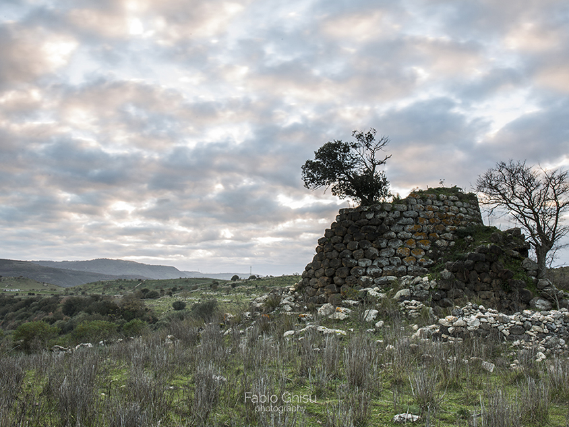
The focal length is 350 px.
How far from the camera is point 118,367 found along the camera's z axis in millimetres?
7168

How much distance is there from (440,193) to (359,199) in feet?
10.3

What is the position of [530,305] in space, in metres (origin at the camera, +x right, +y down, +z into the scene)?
(7.08, 2.66, 10.24)

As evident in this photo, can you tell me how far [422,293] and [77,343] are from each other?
14.3 metres

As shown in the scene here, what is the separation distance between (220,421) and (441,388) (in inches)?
126

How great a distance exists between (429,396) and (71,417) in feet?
13.4

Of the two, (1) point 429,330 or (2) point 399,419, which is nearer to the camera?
(2) point 399,419

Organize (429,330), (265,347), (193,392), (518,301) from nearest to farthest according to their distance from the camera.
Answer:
1. (193,392)
2. (265,347)
3. (429,330)
4. (518,301)

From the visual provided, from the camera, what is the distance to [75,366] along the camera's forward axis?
5430 millimetres

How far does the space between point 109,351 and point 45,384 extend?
4.03 meters

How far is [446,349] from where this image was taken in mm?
6497

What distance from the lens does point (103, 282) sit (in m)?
66.6

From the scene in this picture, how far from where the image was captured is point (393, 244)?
12.9 metres

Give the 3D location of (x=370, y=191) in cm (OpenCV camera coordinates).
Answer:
(360, -90, 1484)

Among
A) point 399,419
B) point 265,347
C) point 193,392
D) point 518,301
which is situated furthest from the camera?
point 518,301

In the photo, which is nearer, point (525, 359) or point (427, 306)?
point (525, 359)

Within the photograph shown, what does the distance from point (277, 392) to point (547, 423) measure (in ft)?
10.2

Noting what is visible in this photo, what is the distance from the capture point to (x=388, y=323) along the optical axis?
33.0ft

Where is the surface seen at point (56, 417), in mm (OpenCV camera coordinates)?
(-2561, 2296, 3952)

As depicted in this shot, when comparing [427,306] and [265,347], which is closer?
[265,347]

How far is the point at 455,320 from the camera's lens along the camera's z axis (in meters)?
8.64

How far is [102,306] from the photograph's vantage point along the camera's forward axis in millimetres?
26210

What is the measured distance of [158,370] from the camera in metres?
5.89
